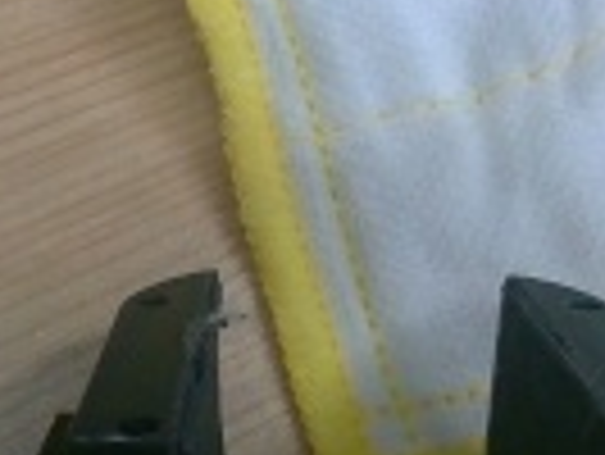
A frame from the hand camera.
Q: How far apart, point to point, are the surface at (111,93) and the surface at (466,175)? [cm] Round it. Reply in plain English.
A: The surface at (466,175) lies at a distance from the surface at (111,93) of about 5 cm.
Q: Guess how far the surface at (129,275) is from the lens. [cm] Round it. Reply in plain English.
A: The camera is separated from the surface at (129,275) by 12 cm.
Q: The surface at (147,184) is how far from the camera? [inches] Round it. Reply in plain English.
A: From where the picture was taken, the surface at (147,184) is about 5 in away.
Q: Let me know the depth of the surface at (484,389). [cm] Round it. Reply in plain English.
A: The surface at (484,389) appears at a camera distance of 11 cm.
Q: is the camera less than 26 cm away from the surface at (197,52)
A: yes
